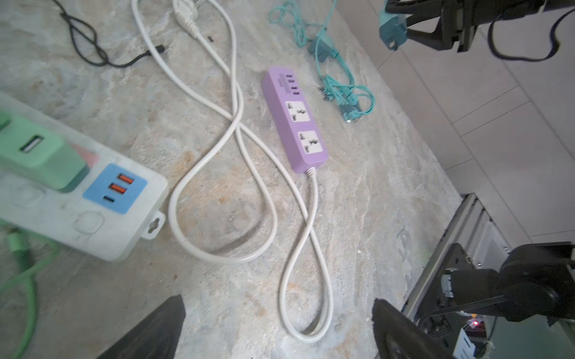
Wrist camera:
Would the green adapter seen at x=40, y=155 have a smaller row number than the white strip seen at x=93, y=217 in an image array where row 0 is the top?
yes
If the white strip seen at x=93, y=217 were knocked straight sideways toward the closer of the photo's left and right edges, which edge would it head for, left or right?
left
Is the statement 'the green adapter seen at x=40, y=155 is to the left of the gripper, as the camera sees it' true or false?
true
If the image were mirrored left to right before planning, on which side, right or left, would the green adapter seen at x=40, y=155 appear?
right
